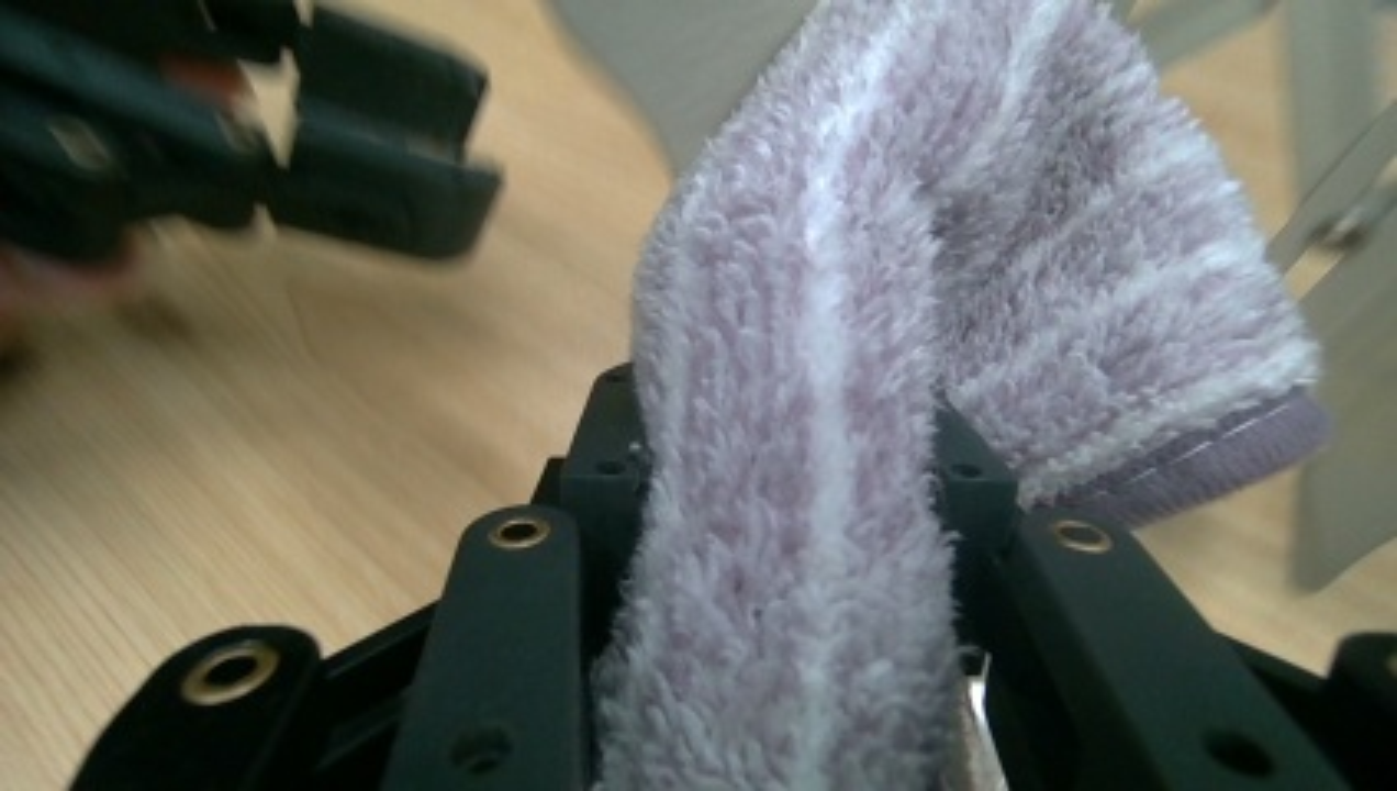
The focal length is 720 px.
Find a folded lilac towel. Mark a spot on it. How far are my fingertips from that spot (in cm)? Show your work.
Where the fingertips would meet: at (753, 437), depth ≈ 11.2 cm
Folded lilac towel: at (920, 331), depth ≈ 8.4 cm
Ahead = object depth − fingertip depth = 8.4 − 11.2 = -2.8 cm
Right of the fingertips ≈ 1.7 cm
Down from the fingertips ≈ -1.4 cm
Straight-line distance = √(ahead² + right² + down²) = √((-2.8)² + 1.7² + (-1.4)²) = 3.6 cm
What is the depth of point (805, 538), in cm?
6.9
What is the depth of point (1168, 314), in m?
0.10
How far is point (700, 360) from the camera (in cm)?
8.0
